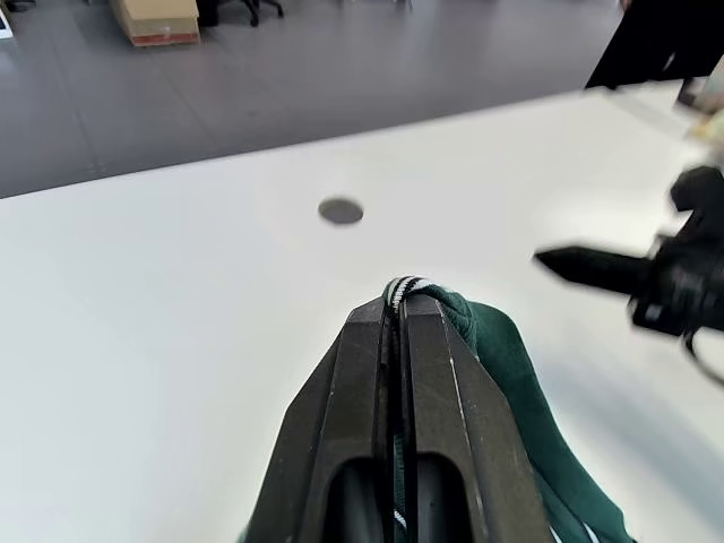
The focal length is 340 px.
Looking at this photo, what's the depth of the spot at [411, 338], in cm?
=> 6.9 cm
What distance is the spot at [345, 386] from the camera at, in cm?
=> 6.2 cm
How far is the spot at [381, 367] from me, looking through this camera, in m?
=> 0.067 m
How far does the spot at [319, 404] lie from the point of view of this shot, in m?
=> 0.061 m
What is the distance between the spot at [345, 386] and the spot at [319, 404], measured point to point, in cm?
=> 0.6 cm
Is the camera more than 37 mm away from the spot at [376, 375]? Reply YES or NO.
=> YES
